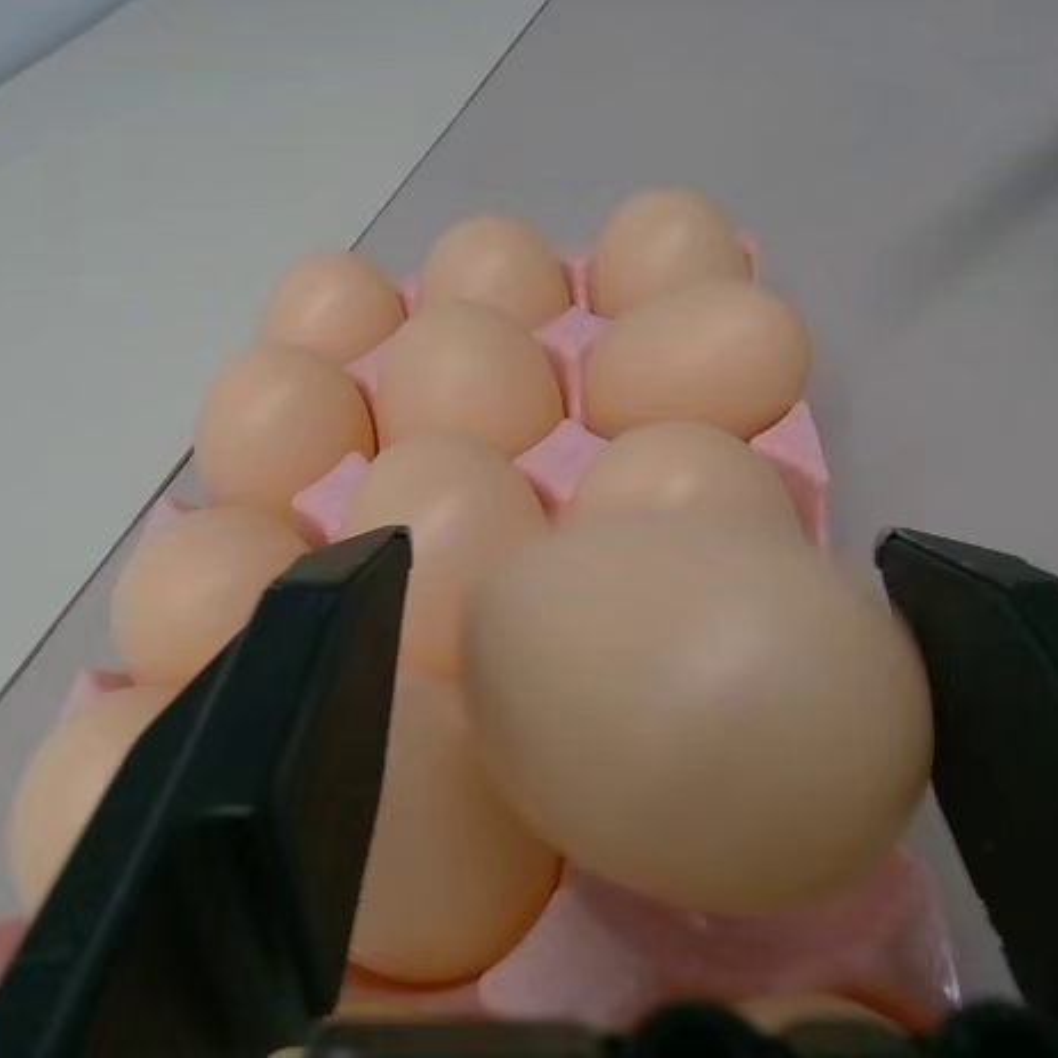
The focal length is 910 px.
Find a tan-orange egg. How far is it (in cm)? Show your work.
Pixel: (190, 583)
Endpoints: (127, 663), (253, 510)
Apparent span = sqrt((253 - 127)^2 + (663 - 510)^2) = 198 px
Actual span: about 3.3 cm
Depth = focal length * actual span / apparent span = 910 * 3.3 / 198 = 15.2 cm
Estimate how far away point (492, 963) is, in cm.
11.2
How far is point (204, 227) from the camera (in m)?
0.374
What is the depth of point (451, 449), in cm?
15.7
